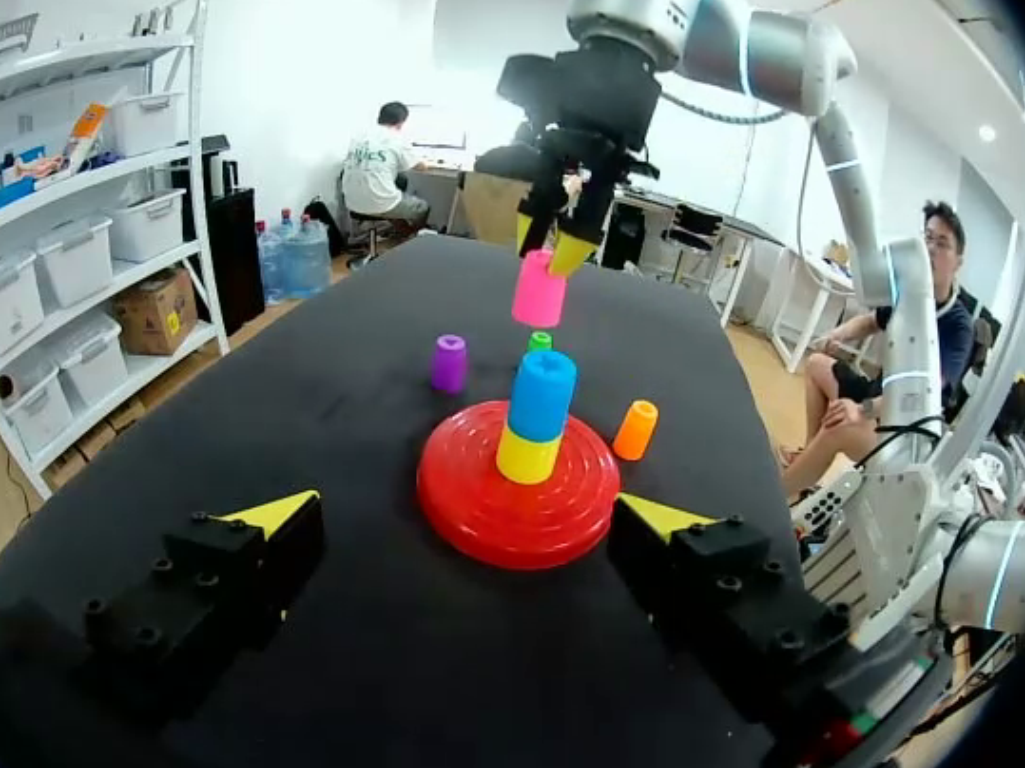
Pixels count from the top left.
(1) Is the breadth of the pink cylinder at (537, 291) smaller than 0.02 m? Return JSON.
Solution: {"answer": false}
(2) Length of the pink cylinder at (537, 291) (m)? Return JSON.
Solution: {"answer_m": 0.060}
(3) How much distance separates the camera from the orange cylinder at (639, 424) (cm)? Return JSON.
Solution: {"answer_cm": 33.8}
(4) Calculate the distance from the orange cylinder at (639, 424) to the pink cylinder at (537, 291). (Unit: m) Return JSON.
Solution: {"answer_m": 0.157}
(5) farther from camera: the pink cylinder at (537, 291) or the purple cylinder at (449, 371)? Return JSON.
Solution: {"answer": "purple cylinder"}
